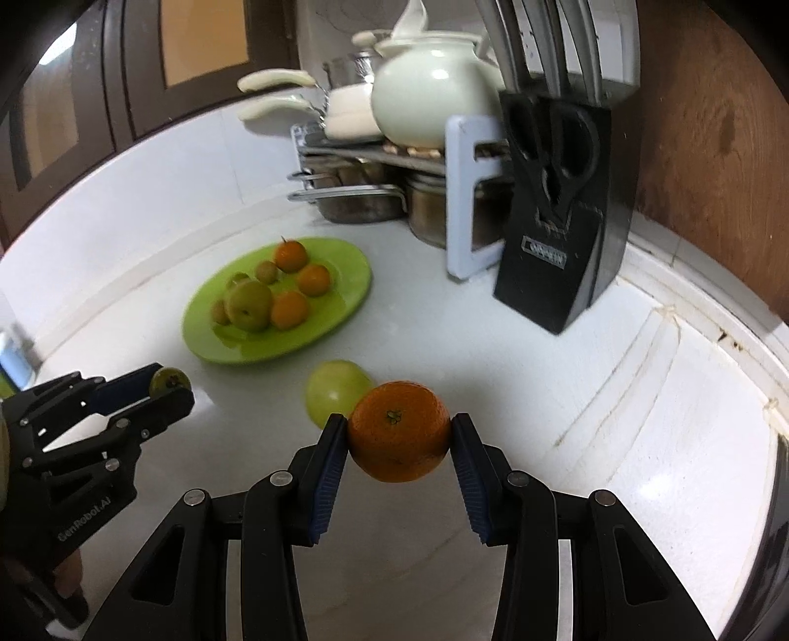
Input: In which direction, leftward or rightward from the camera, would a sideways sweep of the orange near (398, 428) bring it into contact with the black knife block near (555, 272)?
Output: rightward
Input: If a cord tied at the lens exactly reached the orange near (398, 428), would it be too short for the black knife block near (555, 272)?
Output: yes
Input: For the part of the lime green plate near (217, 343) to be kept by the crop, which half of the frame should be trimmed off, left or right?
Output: right
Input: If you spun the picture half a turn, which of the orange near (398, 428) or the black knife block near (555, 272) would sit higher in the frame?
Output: the orange
